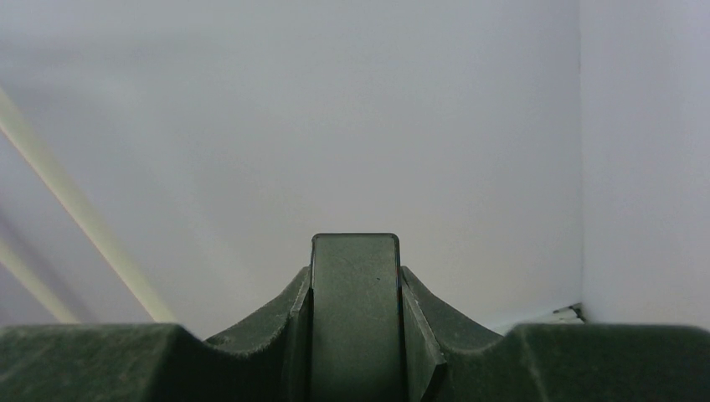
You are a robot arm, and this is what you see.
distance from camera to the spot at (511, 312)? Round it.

0.81 m.

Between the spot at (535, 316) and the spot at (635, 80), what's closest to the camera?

The spot at (635, 80).

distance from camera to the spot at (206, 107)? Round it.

0.58 m.

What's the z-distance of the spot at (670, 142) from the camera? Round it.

0.44 m.

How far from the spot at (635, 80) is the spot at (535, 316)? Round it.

0.54 m.

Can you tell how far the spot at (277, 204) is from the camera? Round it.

0.67 m.

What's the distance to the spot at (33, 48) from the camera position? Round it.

0.53 m.

